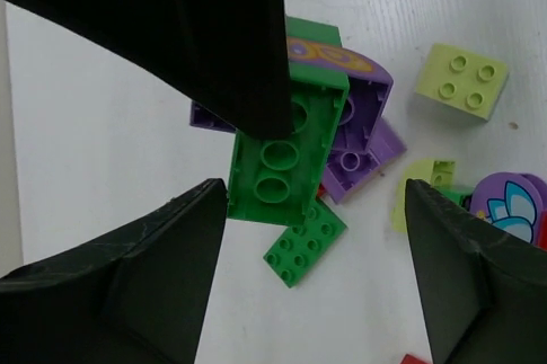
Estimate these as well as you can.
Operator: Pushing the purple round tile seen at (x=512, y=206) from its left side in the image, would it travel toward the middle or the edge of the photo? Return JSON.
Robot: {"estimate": "the edge"}
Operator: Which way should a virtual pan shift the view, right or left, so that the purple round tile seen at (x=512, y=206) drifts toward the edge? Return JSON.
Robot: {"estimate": "left"}
